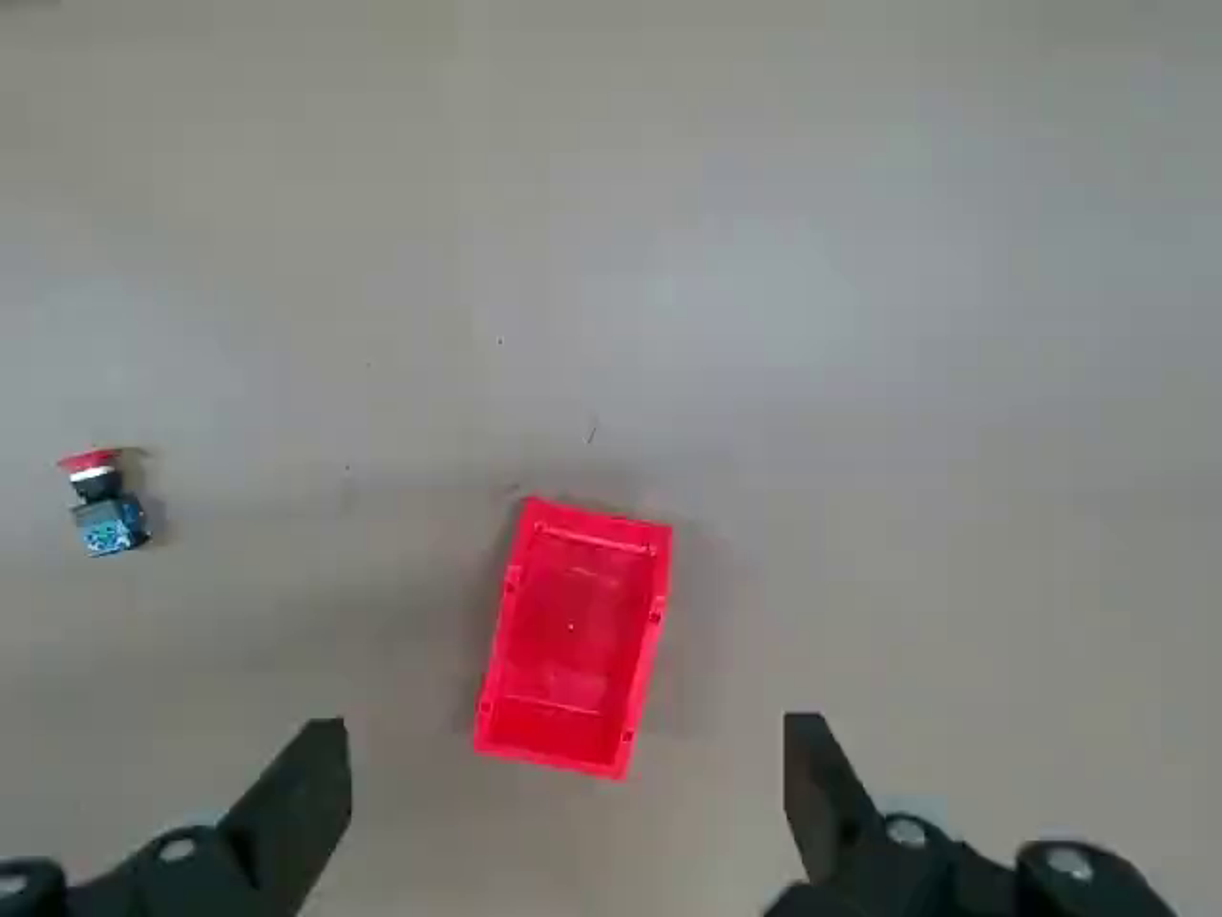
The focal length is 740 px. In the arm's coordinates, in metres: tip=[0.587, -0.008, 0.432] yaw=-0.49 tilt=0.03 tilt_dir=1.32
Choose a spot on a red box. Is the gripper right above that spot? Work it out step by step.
Red box: pixel (587, 574)
Spot straight below the gripper: (608, 484)
Offset right in the picture ≈ -0.017 m
Offset up in the picture ≈ -0.067 m
Picture right, in the arm's axes = (cos(yaw), sin(yaw)) = (cos(-0.49), sin(-0.49)) = (0.882, -0.471)
Picture up, in the arm's axes = (-sin(yaw), cos(yaw)) = (0.471, 0.882)
Move = offset right × picture right + offset up × picture up = -0.017 × (0.882, -0.471) + (-0.067) × (0.471, 0.882) = (-0.047, -0.051) m
Goal = tip + move = (0.587, -0.008) + (-0.047, -0.051) = (0.540, -0.059) m
Length of the move = √((-0.047)² + (-0.051)²) = 0.069 m
Lined up (within 0.02 m)? 0.069 ≥ 0.02, so no
